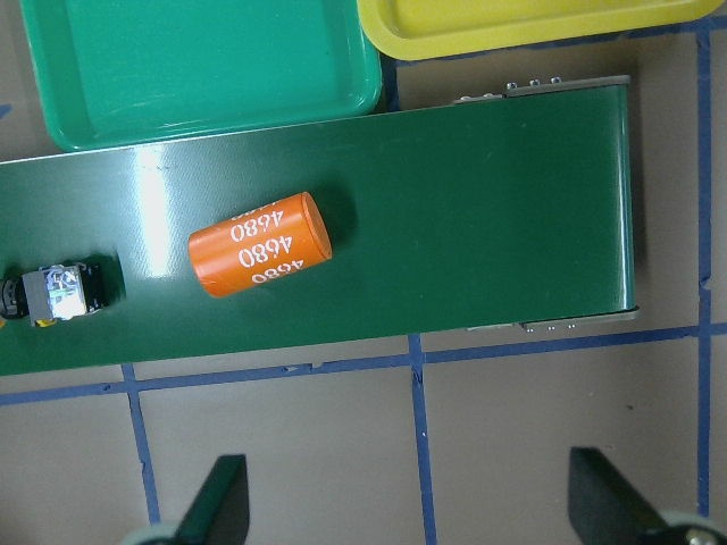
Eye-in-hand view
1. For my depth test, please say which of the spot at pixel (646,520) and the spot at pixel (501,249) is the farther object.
the spot at pixel (501,249)
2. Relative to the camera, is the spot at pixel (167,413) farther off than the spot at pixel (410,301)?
yes
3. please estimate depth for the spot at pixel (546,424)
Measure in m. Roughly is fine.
~0.45 m
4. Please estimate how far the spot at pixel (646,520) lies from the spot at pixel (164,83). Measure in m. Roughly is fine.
~0.42 m
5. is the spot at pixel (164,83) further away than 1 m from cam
no
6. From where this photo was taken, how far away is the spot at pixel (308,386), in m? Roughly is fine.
~0.45 m
